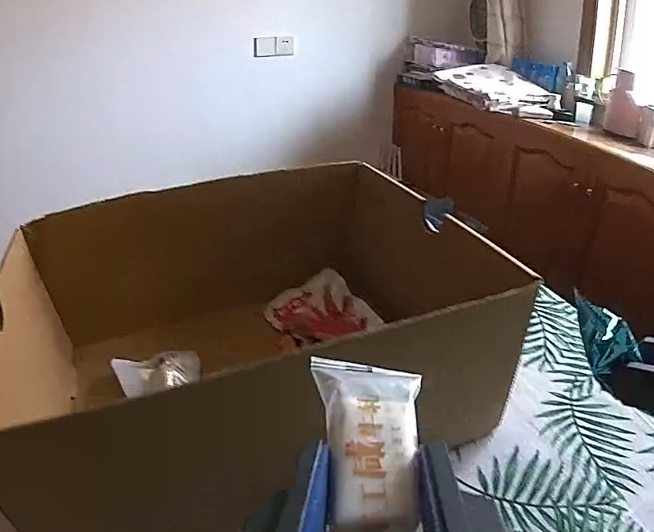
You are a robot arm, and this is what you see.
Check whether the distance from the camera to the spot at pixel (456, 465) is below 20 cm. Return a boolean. False
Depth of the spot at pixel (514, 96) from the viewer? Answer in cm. Approximately 161.5 cm.
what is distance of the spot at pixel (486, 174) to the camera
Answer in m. Close to 1.766 m.
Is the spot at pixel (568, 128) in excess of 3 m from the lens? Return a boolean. False
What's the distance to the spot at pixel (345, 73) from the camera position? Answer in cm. 209.9 cm, roughly.
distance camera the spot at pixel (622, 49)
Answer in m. Roughly 1.550 m.
